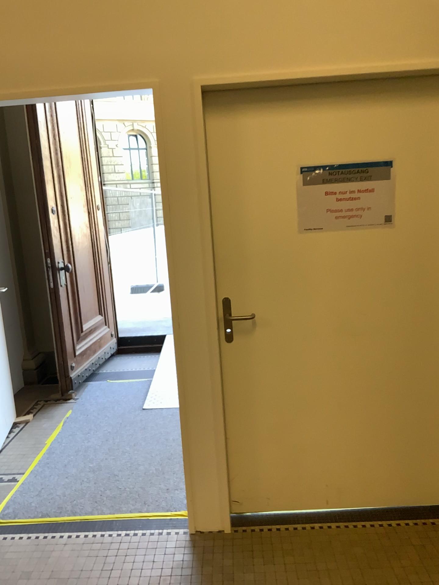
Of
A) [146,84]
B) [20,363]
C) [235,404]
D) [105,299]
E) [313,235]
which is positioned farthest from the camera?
[105,299]

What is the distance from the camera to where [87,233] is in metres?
4.47

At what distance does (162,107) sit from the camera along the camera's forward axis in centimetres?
199

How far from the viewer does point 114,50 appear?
1.97 metres

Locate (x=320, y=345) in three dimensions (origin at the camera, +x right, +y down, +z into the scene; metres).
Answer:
(0.47, 0.27, 2.26)

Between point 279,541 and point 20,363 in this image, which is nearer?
point 279,541

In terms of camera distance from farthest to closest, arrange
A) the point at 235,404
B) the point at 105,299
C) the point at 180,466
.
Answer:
the point at 105,299 → the point at 180,466 → the point at 235,404

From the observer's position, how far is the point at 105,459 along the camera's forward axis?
2980 mm

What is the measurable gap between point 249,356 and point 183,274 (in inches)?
20.0

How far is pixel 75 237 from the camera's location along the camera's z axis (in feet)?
14.0

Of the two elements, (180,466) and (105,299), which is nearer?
(180,466)

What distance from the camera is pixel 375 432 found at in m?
2.33

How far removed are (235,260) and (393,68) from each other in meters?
1.01

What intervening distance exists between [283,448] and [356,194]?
1.24 m

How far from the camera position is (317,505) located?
2402 millimetres

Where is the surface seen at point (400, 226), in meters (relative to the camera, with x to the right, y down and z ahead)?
(0.80, -0.26, 2.16)

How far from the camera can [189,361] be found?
2.17 metres

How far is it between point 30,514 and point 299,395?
4.94 feet

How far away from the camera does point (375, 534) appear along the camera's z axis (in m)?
2.22

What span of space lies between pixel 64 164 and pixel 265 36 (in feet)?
8.44

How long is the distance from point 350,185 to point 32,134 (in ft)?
8.95

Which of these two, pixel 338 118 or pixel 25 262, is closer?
pixel 338 118

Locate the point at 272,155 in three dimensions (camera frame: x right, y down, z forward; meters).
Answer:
(0.23, -0.57, 2.12)
